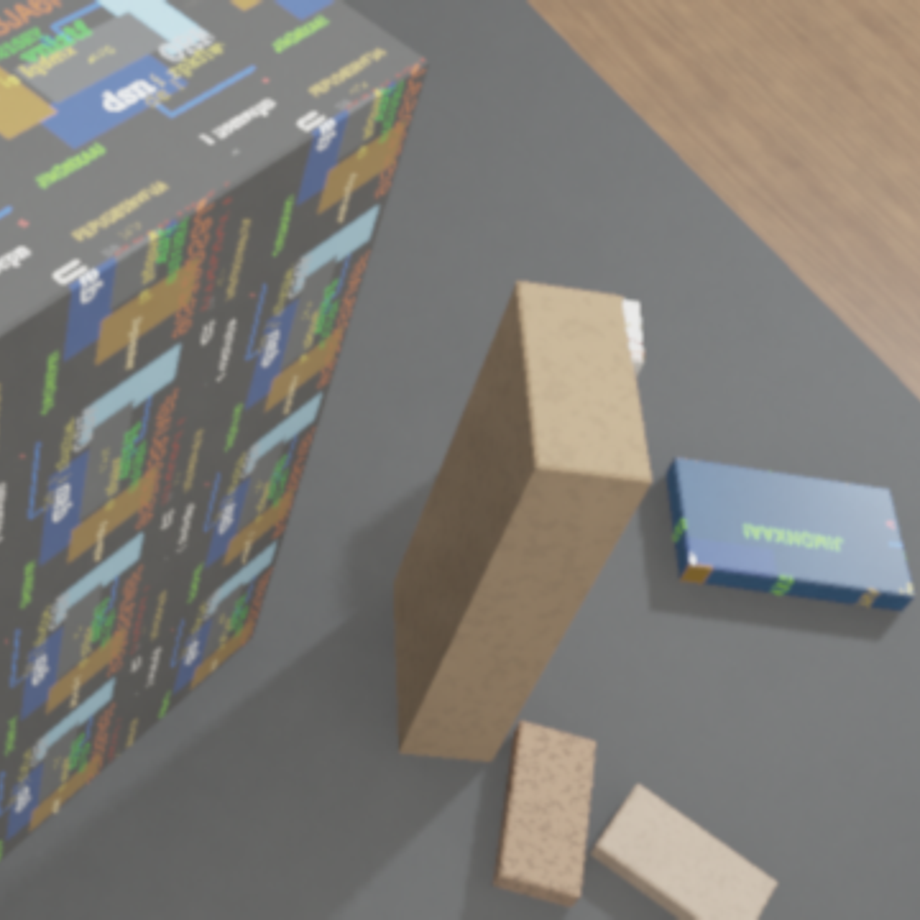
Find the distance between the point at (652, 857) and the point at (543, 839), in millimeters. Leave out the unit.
36
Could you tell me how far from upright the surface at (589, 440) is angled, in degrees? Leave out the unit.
90
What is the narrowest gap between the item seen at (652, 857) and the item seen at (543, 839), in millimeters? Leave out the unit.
4
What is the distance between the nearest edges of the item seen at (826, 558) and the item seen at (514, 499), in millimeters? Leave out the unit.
77
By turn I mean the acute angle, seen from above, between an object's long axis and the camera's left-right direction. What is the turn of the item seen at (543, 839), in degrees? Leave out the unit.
82
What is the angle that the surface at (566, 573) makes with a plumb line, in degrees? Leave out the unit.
0
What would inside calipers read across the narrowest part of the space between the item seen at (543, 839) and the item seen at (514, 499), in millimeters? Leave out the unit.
6
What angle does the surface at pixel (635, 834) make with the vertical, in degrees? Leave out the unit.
90
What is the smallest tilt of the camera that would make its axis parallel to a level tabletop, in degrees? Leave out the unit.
48
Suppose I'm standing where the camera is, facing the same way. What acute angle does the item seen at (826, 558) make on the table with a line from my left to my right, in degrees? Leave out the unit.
2
